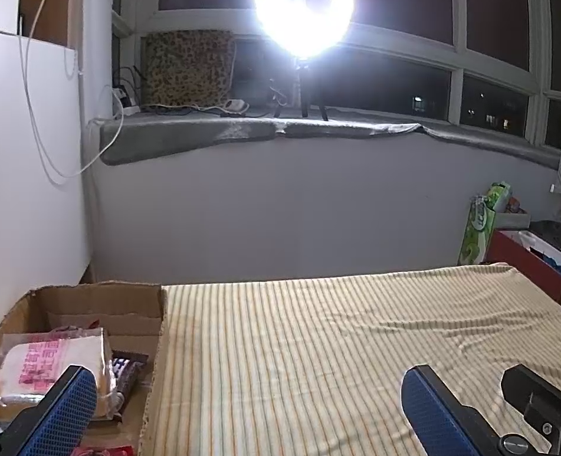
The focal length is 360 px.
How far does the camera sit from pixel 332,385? Approx. 32.2 centimetres
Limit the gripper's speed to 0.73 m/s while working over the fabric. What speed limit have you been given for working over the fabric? 0.73 m/s
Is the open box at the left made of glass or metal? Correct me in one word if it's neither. Cardboard
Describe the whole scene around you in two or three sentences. I'm facing a surface covered in cream, striped fabric, with an open cardboard box of packaged items on the left and a red box and a green package on the right. Behind it is a plain pale wall below a row of windows that look dark outside. A very bright light stands on the window ledge, next to a camouflage-like patterned item and some cables.
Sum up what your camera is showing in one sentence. A striped cloth covers a broad flat surface beside an open cardboard box, with a bright lamp shining on a ledge by the windows behind.
